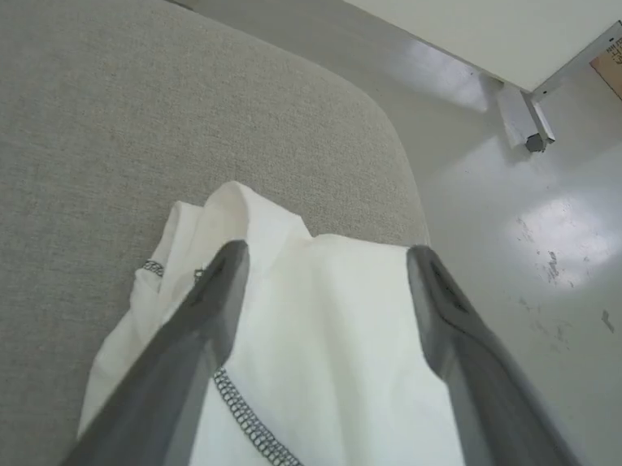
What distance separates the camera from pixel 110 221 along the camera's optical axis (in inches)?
6.89

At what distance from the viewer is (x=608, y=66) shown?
6.211 feet

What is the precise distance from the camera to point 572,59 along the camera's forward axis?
3.509 feet

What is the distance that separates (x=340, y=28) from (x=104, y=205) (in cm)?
101.3

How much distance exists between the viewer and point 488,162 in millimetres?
1103

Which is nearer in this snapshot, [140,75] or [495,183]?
[140,75]

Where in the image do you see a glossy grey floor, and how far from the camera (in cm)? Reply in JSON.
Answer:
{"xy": [564, 291], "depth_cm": 100.1}

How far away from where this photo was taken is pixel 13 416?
0.131m

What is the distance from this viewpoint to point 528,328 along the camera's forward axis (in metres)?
0.883

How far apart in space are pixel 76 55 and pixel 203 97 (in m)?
0.069

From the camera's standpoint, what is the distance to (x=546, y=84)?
45.08 inches

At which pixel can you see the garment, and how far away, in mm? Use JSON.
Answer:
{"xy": [321, 347], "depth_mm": 173}

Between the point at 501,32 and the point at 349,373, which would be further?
the point at 501,32

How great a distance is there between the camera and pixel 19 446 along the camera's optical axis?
0.424 ft

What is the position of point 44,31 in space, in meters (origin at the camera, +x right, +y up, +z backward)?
(-0.140, 0.106, -0.202)

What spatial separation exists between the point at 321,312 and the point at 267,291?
26 mm

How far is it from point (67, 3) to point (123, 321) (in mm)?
187

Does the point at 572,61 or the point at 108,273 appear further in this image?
the point at 572,61

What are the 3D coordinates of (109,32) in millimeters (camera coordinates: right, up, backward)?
(-116, 116, -224)
